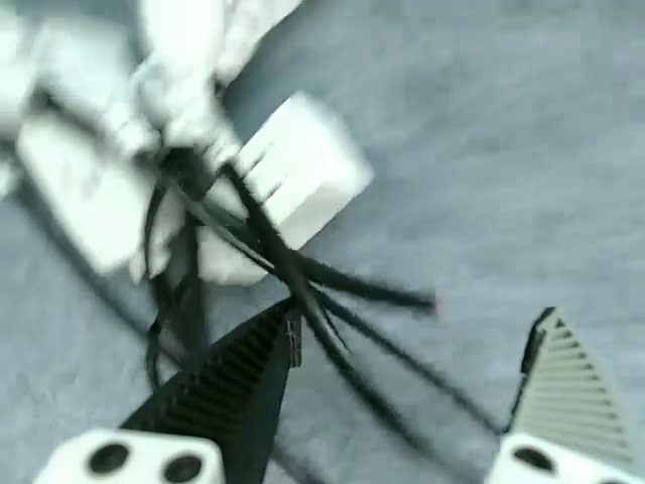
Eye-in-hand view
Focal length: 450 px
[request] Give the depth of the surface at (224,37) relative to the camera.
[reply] About 0.127 meters
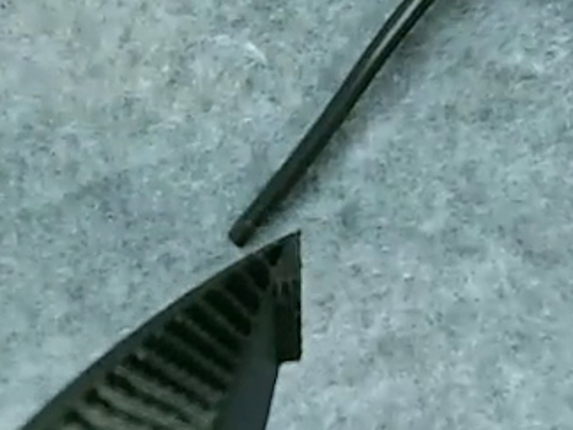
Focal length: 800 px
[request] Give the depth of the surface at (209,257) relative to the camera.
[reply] About 0.185 meters
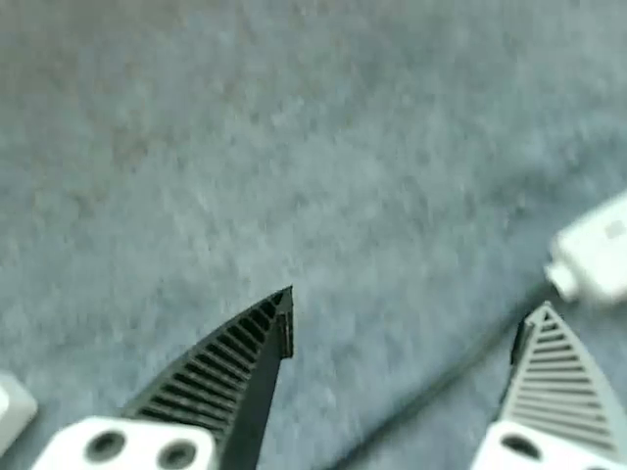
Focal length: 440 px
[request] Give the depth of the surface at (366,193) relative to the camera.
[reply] About 0.206 meters
